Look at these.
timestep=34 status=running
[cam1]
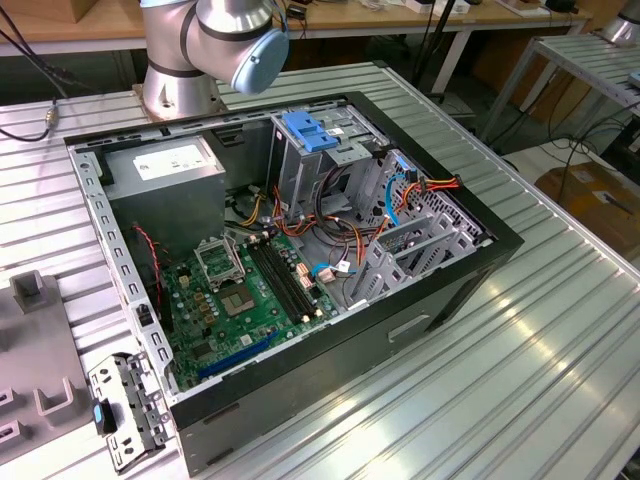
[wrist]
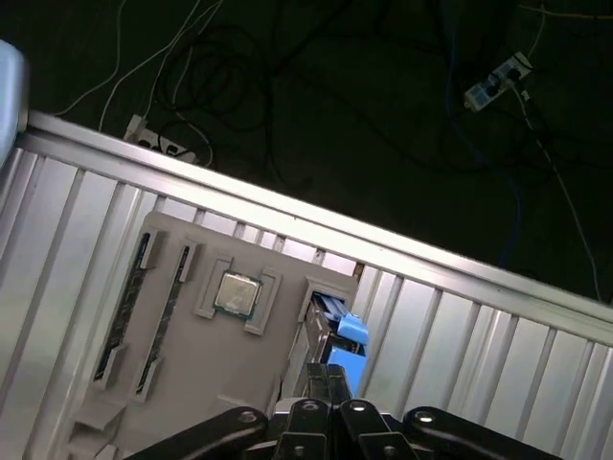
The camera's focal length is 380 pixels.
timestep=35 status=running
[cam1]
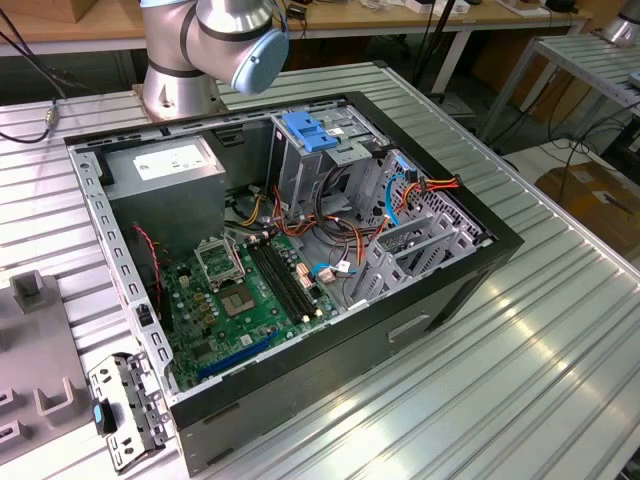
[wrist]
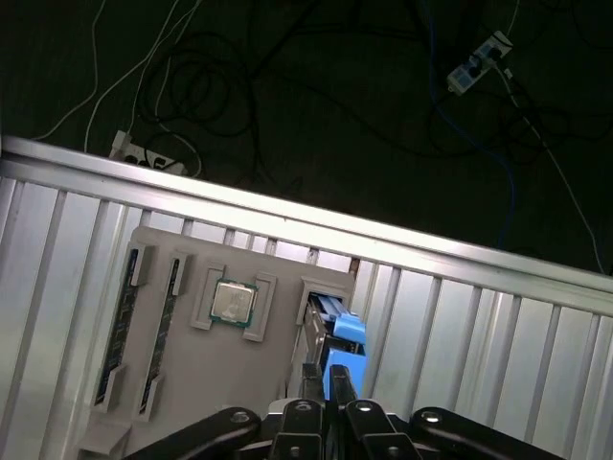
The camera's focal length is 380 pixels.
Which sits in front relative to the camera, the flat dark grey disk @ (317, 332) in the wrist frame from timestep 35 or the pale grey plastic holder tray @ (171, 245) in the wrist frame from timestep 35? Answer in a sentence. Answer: The flat dark grey disk sits closer.
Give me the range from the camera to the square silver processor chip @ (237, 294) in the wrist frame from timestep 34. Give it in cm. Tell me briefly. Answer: 34 cm from the camera.
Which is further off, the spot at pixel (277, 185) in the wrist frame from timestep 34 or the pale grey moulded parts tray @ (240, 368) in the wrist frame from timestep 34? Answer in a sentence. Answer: The farther one is the spot at pixel (277, 185) in the wrist frame from timestep 34.
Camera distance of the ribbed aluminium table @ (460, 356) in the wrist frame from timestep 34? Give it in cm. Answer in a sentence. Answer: The depth is 36 cm.
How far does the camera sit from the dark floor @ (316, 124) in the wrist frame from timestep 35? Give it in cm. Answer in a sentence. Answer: The dark floor @ (316, 124) in the wrist frame from timestep 35 sits about 119 cm away.
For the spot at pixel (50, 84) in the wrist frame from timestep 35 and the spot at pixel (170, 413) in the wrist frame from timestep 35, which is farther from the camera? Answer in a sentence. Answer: The spot at pixel (50, 84) in the wrist frame from timestep 35, it's more distant.
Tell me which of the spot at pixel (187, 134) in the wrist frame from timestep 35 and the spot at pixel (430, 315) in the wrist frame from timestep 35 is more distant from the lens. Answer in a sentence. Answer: The more distant is the spot at pixel (187, 134) in the wrist frame from timestep 35.
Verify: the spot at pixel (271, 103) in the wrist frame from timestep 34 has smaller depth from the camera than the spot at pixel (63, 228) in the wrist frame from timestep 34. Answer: Nope.
